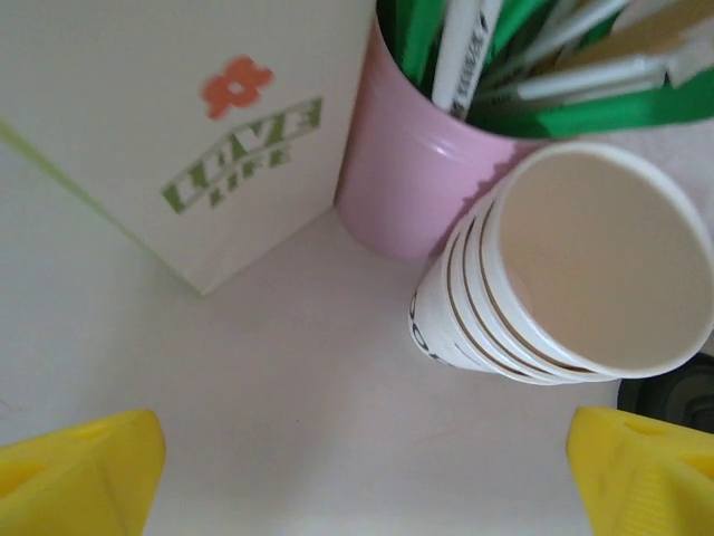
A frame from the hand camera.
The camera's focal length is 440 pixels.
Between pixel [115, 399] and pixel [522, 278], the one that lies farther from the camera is pixel [115, 399].
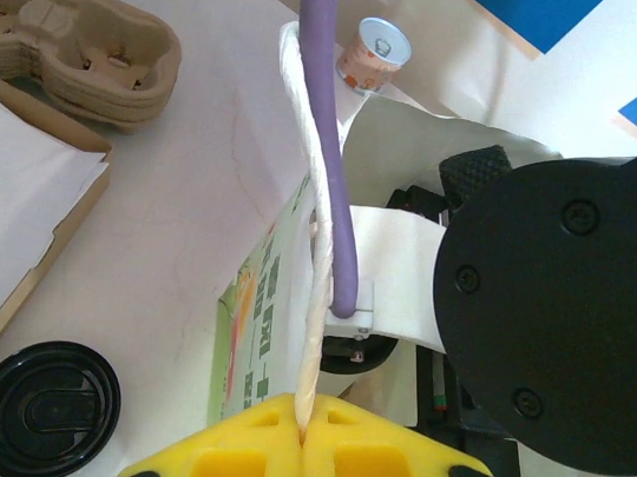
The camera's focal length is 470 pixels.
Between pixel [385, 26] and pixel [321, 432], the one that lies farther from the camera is pixel [385, 26].
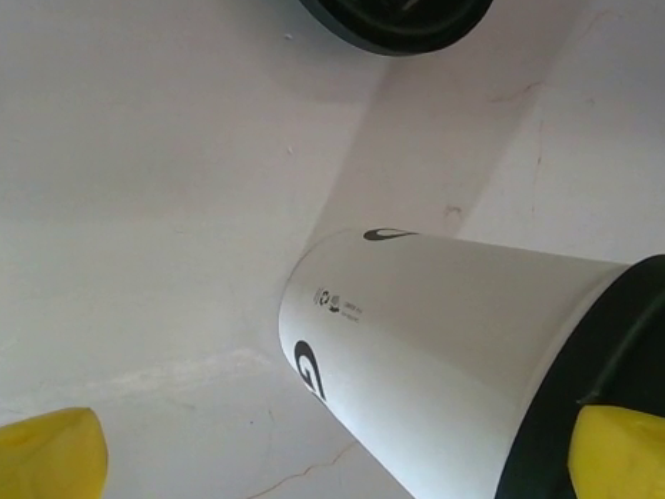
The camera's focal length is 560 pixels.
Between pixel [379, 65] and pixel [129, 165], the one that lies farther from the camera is pixel [379, 65].
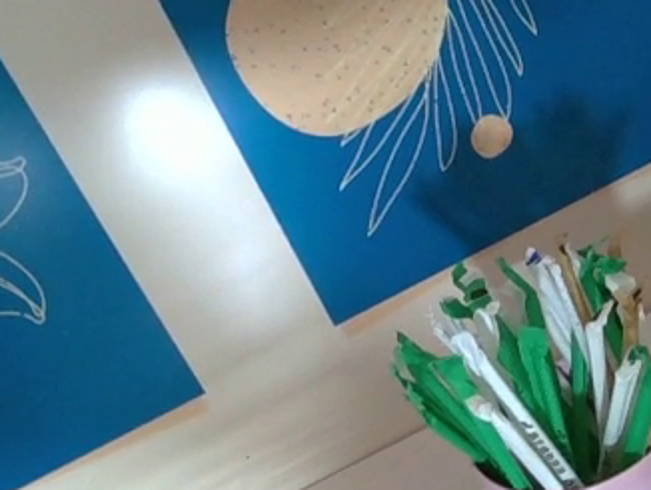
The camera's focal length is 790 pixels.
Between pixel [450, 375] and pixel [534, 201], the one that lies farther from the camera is pixel [534, 201].
